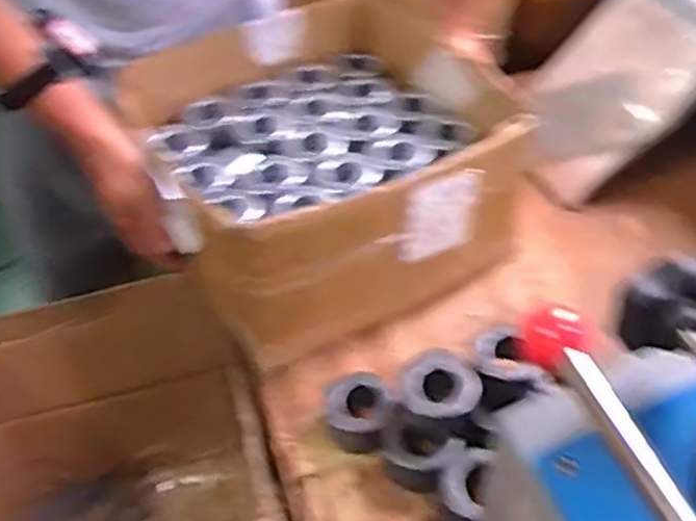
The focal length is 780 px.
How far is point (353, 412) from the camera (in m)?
0.65
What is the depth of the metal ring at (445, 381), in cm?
64.5
